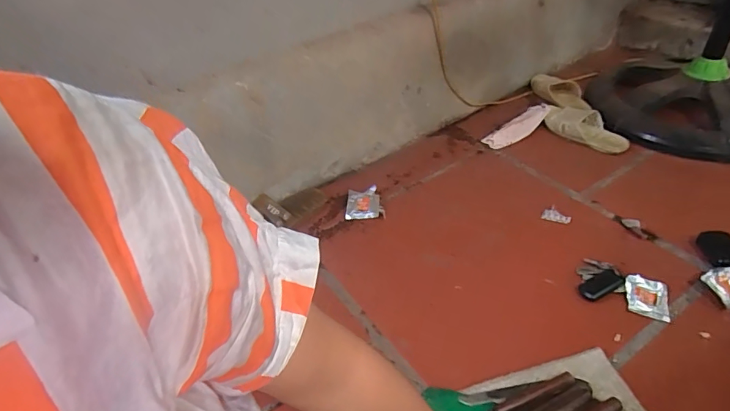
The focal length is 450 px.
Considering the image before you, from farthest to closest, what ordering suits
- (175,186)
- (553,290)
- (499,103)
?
(499,103), (553,290), (175,186)

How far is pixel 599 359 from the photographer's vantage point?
25.04 inches

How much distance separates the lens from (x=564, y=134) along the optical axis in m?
1.036

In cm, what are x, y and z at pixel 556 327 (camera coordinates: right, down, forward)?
(28.8, 18.3, 68.1)

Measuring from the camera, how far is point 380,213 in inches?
36.17

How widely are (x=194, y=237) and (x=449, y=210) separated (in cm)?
77.1

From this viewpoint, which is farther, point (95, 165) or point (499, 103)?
point (499, 103)

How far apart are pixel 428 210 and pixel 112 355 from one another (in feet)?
2.624

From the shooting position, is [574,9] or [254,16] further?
[574,9]

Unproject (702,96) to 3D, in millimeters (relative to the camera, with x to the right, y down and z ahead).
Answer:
(753, -242, 1008)

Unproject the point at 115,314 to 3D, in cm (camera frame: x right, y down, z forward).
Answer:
(-8.4, 3.7, 15.3)

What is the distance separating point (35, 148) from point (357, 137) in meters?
0.886

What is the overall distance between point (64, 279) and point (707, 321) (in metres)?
0.811

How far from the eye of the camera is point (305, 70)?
932mm

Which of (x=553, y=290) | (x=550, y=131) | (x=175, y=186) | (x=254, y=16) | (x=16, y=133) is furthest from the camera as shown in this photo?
(x=550, y=131)

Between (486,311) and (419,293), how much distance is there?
4.45 inches

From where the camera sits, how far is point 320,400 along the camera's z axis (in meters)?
0.339

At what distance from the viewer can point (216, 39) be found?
2.732ft

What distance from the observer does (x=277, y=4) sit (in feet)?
2.950

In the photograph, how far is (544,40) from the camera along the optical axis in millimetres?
1207

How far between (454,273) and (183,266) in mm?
650

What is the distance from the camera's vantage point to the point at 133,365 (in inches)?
6.06

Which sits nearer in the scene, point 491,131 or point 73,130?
point 73,130
